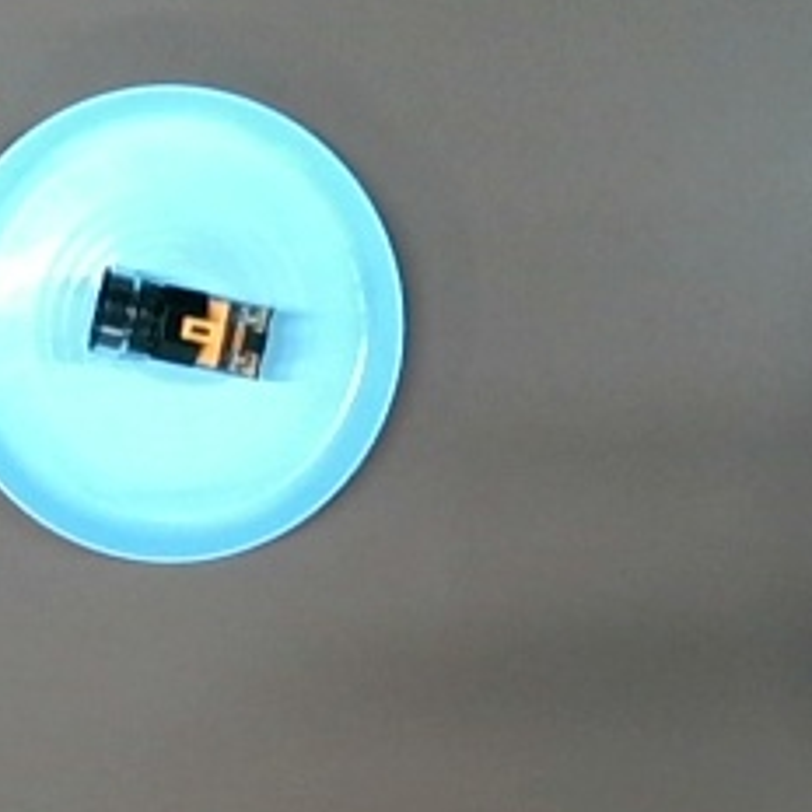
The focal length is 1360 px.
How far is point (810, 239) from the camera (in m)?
0.54
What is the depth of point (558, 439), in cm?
56.1
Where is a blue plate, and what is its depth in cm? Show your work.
Location: (155, 463)
Edges: (64, 112), (275, 534)
Size in pixels = √((275 - 64)² + (534 - 112)²) = 472 px
Real size ≈ 18.6 cm
Depth = focal length · real size / size in pixels = 1360 · 18.6 / 472 = 53.6 cm
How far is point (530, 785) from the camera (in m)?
0.59
